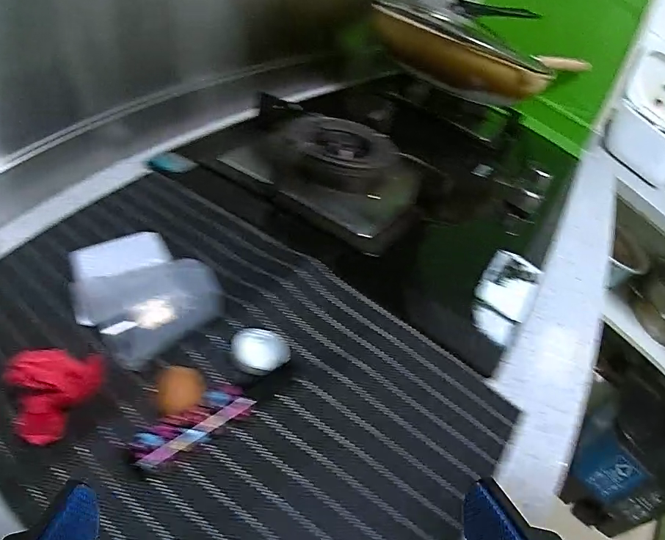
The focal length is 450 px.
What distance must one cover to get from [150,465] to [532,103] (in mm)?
1056

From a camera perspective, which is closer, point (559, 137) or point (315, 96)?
point (315, 96)

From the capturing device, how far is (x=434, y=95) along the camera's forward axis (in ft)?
2.572

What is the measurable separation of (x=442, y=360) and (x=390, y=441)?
90 millimetres

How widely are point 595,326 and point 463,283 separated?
17.8 centimetres

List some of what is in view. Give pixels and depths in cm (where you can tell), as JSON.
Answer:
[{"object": "clear plastic container", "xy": [152, 306]}, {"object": "gas hob", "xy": [335, 159], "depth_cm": 46.1}, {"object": "lidded pan", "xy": [453, 49], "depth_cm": 58.9}, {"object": "crumpled red wrapper", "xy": [49, 394], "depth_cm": 22.3}, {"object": "black striped mat", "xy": [277, 489], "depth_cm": 24.4}, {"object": "colourful striped packet", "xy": [196, 434], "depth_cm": 23.7}]

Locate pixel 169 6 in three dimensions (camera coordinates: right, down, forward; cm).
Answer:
(-16.4, -30.1, 41.6)

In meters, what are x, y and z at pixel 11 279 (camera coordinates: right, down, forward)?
(-0.269, -0.005, 0.314)

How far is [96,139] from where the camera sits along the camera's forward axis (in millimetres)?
423

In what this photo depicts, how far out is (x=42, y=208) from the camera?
388 millimetres

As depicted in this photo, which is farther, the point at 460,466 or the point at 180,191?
the point at 180,191

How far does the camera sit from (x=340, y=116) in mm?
652

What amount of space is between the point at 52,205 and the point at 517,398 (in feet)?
1.542

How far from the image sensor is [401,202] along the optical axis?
0.484 meters

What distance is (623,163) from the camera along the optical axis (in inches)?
38.50

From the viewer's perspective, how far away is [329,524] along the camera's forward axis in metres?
0.235

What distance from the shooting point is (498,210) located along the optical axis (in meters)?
0.546

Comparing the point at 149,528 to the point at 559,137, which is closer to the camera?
the point at 149,528
